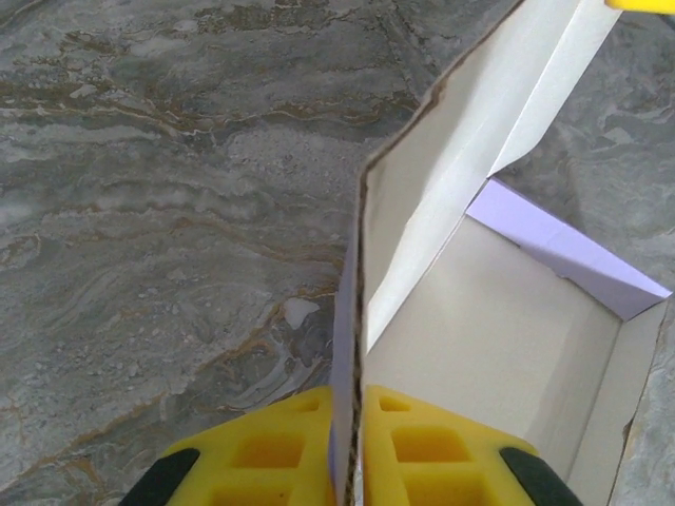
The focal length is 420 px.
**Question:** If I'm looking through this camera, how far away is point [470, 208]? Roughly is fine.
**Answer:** 0.30 m

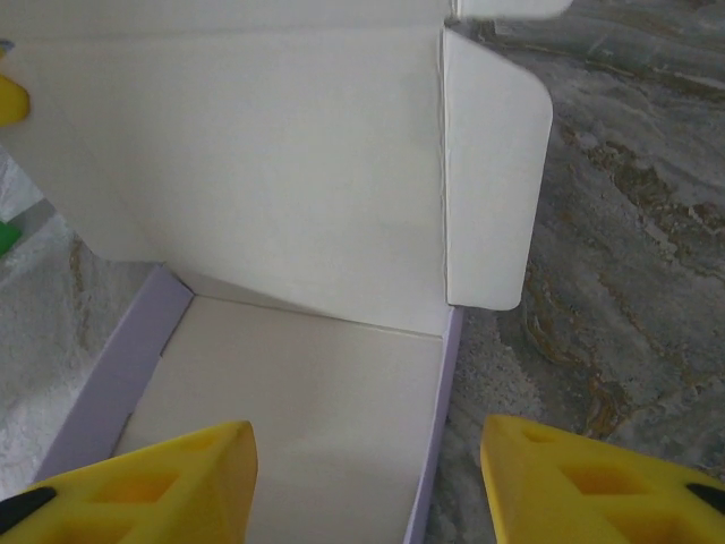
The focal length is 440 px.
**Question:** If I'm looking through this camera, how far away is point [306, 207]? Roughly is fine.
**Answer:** 0.21 m

